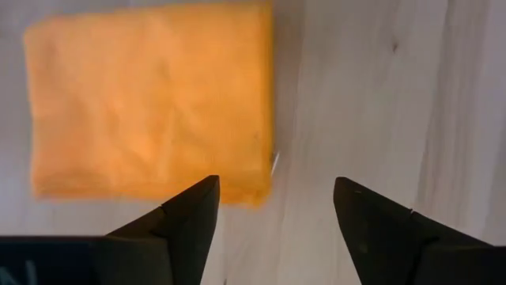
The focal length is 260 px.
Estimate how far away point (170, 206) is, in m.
0.076
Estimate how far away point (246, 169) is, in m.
0.187
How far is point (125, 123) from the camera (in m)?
0.202
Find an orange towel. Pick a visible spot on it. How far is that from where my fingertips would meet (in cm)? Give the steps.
Where the fingertips would meet: pixel (278, 190), depth ≈ 11.0 cm
Orange towel: pixel (150, 76), depth ≈ 19.4 cm
Forward = object depth - fingertip depth = 19.4 - 11.0 = 8.4 cm
Right of the fingertips ≈ -9.0 cm
Down from the fingertips ≈ -7.2 cm
Distance = sqrt(forward^2 + right^2 + down^2) = sqrt(8.4^2 + (-9.0)^2 + (-7.2)^2) = 14.3 cm
